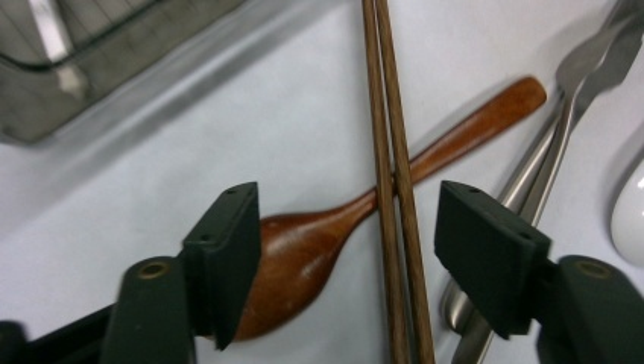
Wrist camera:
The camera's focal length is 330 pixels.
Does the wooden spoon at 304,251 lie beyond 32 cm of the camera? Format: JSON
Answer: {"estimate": false}
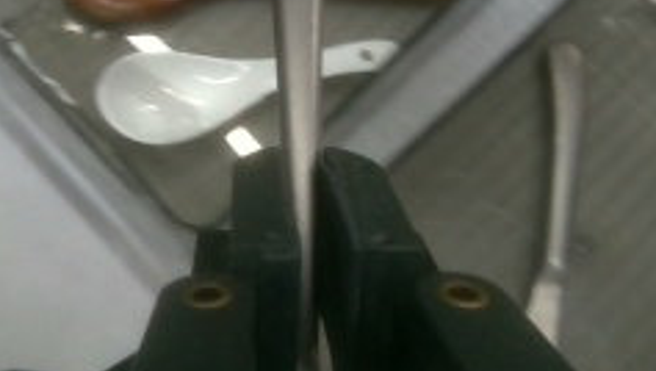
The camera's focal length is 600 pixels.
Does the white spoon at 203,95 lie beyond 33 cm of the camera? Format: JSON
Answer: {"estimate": false}
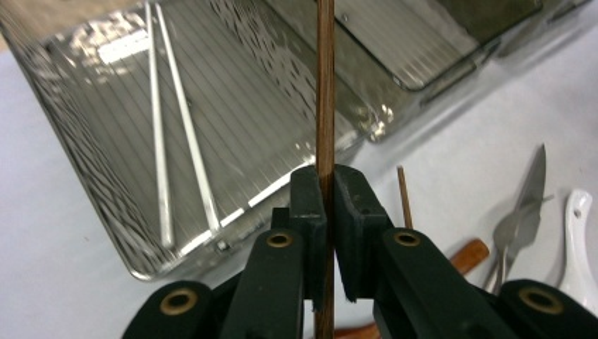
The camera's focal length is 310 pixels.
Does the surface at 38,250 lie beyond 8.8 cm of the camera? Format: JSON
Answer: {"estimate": true}
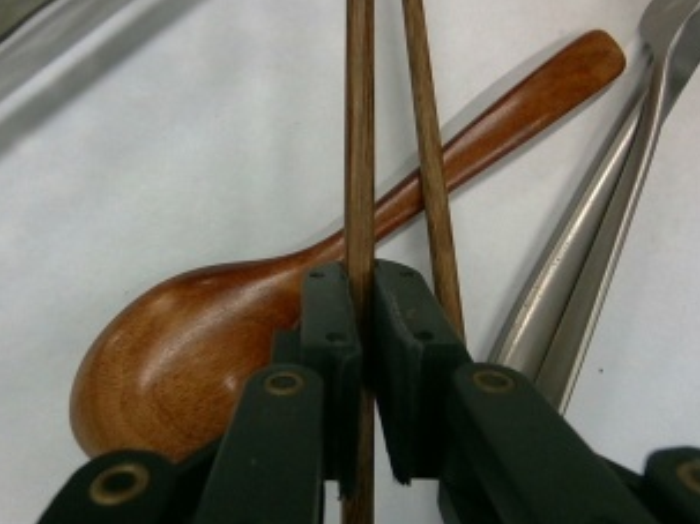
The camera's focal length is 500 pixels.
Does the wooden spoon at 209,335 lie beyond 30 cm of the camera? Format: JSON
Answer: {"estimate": false}
